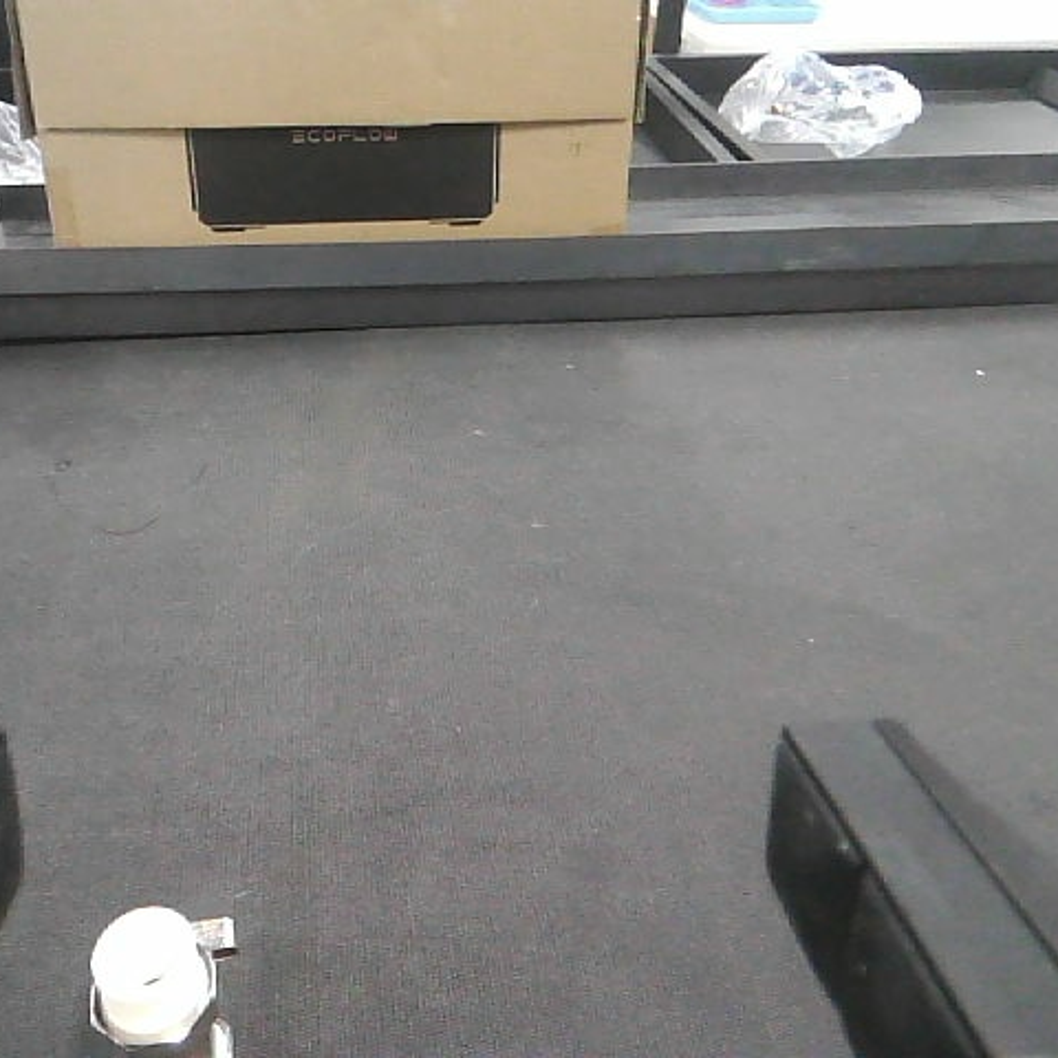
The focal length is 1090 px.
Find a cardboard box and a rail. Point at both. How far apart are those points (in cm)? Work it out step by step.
Cardboard box: pixel (331, 91), depth ≈ 82.3 cm
Rail: pixel (474, 285), depth ≈ 89.2 cm
Offset in the image plane ≈ 17.5 cm
Depth offset = 89.2 - 82.3 = 6.9 cm
Distance = √(offset in the image plane² + depth offset²) = √(17.5² + 6.9²) = 18.8 cm
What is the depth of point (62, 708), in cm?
55.5
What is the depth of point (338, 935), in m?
0.446
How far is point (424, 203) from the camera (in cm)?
87.2
